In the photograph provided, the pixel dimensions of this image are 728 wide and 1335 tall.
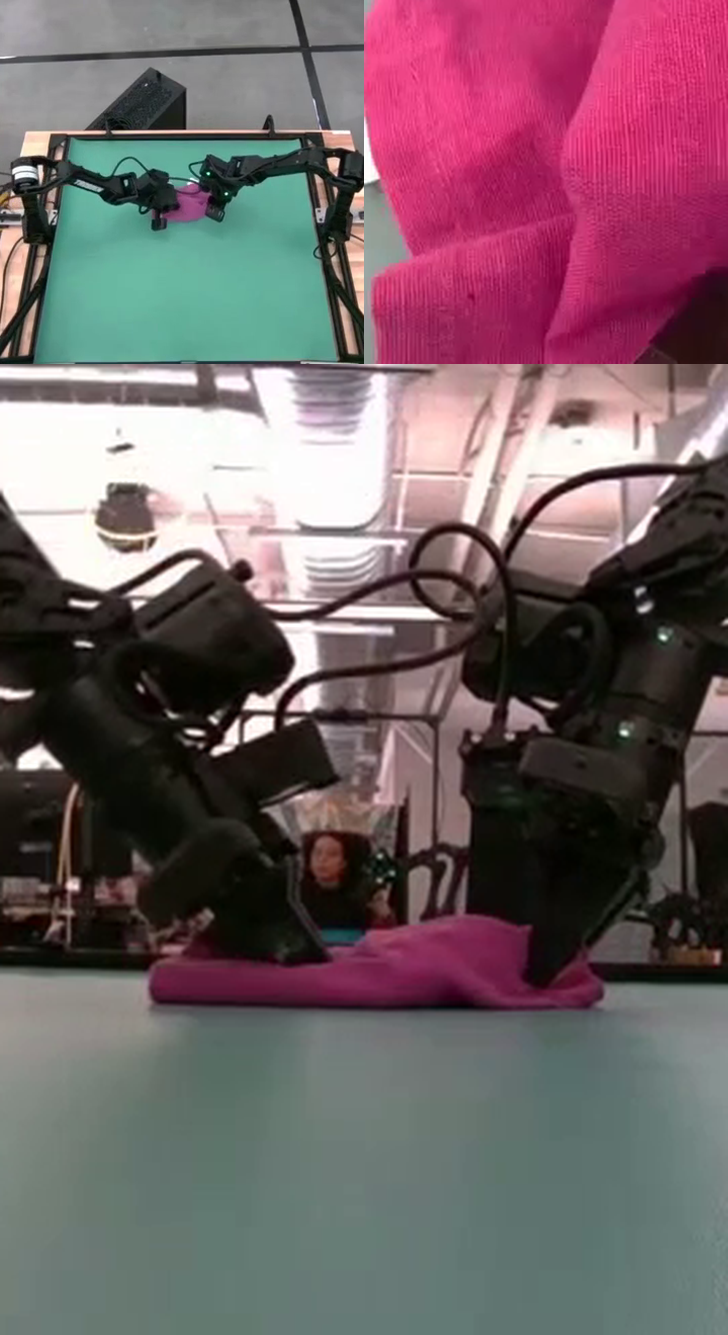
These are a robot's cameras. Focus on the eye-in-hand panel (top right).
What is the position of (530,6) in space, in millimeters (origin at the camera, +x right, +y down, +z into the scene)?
(-3, -46, 153)

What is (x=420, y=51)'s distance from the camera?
0.155 metres

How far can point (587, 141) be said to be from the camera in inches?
4.27

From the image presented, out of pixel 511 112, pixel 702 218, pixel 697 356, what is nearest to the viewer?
pixel 697 356

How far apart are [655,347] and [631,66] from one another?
0.058 m

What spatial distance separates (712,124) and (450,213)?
65mm

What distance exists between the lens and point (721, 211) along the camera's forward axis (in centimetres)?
9.9

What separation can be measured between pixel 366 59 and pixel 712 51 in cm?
9.6

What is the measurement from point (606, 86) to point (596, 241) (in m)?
0.031

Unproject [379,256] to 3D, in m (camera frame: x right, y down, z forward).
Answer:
(-0.041, 0.019, 0.158)

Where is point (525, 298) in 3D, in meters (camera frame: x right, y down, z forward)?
(-0.004, 0.024, 0.121)

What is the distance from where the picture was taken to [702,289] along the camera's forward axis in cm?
9.5

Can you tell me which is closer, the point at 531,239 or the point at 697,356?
the point at 697,356

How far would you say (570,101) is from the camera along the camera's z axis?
137 millimetres

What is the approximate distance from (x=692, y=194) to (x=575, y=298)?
3.0 centimetres

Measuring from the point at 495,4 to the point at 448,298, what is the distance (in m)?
0.078

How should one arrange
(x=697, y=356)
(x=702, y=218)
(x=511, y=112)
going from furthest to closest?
(x=511, y=112) > (x=702, y=218) > (x=697, y=356)

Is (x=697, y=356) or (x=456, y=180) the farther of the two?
(x=456, y=180)

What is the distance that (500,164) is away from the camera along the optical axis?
0.445ft

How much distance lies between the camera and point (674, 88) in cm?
10.5

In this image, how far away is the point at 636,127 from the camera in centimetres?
10.5

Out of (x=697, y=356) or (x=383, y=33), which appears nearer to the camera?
(x=697, y=356)

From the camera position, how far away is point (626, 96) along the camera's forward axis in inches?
4.25
